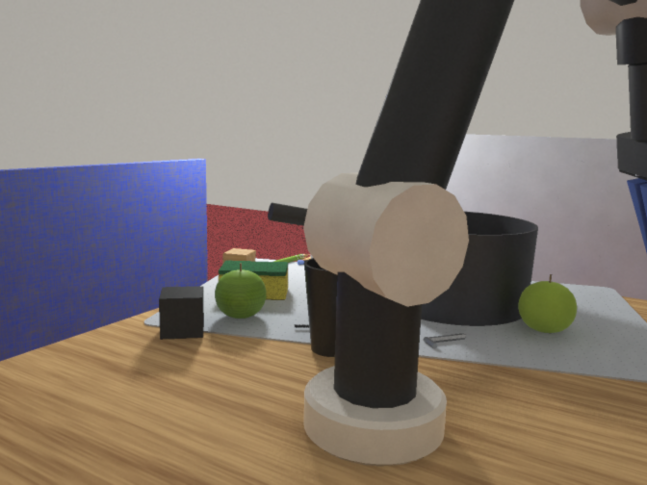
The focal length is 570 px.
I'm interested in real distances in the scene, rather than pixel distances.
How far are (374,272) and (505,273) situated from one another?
1.231ft

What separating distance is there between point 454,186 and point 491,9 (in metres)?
0.853

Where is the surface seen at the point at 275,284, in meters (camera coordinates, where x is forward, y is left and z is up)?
(0.784, 0.065, -0.057)

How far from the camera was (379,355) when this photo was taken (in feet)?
1.378

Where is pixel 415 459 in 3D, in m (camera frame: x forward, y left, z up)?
(0.418, -0.067, -0.158)

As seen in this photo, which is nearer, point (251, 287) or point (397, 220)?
point (397, 220)

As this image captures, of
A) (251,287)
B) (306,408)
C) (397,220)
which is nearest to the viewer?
(397,220)

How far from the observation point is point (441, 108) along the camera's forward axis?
401 mm

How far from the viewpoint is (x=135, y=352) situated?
0.605 m

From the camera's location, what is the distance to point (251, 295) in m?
0.688

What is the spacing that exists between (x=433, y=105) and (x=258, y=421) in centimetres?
28.5

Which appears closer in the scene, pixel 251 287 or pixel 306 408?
pixel 306 408

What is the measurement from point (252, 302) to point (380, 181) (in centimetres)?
33.1

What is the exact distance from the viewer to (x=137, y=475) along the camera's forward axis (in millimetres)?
396

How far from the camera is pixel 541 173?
1143 mm

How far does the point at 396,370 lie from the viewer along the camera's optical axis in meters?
0.424

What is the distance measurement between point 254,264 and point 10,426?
1.355 ft

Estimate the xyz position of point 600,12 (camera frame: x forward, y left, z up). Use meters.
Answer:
(0.558, -0.268, 0.224)

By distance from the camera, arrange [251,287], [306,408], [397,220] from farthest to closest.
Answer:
1. [251,287]
2. [306,408]
3. [397,220]

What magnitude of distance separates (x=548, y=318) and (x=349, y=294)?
345mm

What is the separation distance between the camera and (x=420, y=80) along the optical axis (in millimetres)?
403

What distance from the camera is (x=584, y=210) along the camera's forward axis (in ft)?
3.653
